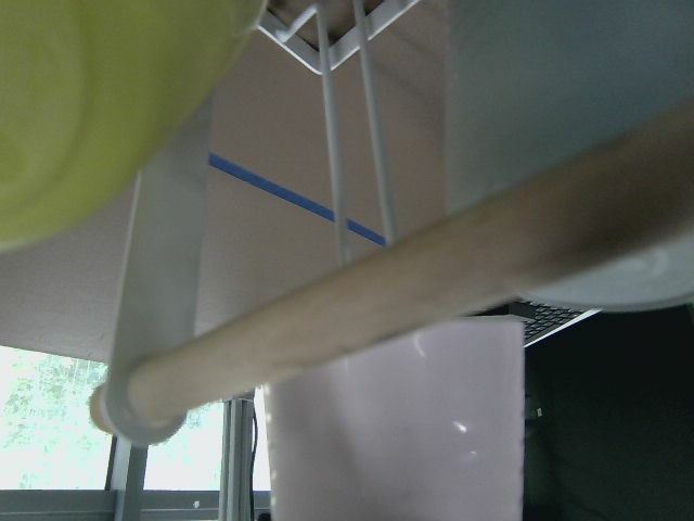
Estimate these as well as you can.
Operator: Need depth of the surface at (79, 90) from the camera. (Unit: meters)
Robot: About 0.050 m.
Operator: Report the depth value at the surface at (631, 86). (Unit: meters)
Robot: About 0.066 m.
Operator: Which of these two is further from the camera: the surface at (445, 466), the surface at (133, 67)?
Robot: The surface at (445, 466).
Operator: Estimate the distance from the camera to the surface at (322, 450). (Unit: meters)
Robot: About 0.084 m.
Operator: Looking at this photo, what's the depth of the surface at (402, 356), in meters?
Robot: About 0.087 m.
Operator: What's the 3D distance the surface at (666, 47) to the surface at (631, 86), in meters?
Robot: About 0.006 m.
